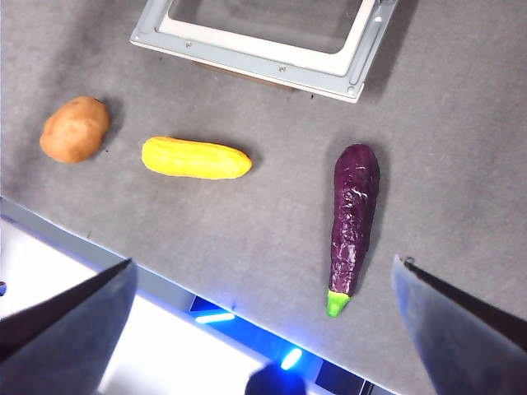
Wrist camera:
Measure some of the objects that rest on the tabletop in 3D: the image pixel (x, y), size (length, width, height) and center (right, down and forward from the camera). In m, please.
yellow corn cob: [167, 155]; [0.124, 0.041, 0.042]; [-0.073, -0.040, 0.425] m
brown potato: [76, 130]; [0.088, 0.052, 0.056]; [-0.227, -0.081, 0.477] m

